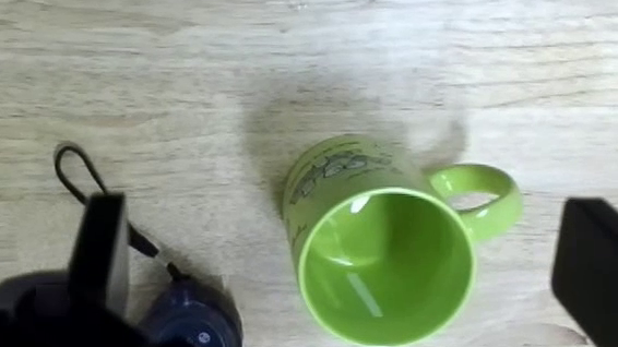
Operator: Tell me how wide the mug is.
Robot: roughly 9.4 centimeters
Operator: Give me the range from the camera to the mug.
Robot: roughly 47.4 centimeters
